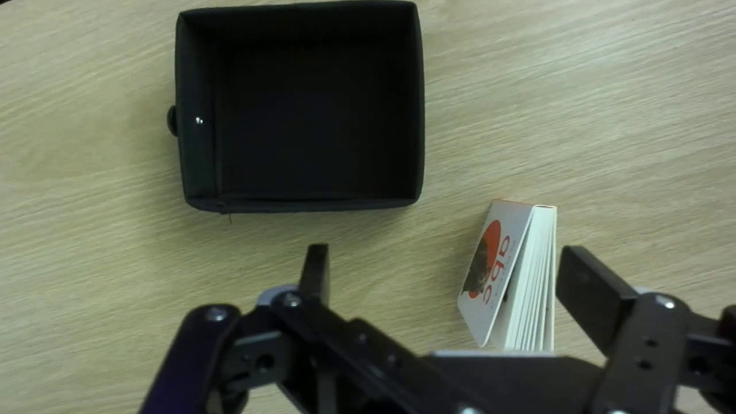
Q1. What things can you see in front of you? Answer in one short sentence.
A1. I can see an open black box and a small board book on a wooden surface, with my black gripper at the bottom edge.

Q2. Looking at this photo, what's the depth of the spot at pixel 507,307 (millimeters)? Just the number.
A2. 252

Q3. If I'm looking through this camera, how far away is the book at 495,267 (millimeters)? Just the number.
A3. 271

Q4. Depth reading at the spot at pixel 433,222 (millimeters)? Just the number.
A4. 345

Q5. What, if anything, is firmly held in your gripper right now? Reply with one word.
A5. Nothing

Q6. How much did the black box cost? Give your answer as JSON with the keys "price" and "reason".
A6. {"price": null, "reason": "The price can't be told from the photo."}

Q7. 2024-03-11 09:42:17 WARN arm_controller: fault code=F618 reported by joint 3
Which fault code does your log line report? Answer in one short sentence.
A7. The log line reports fault code F618.

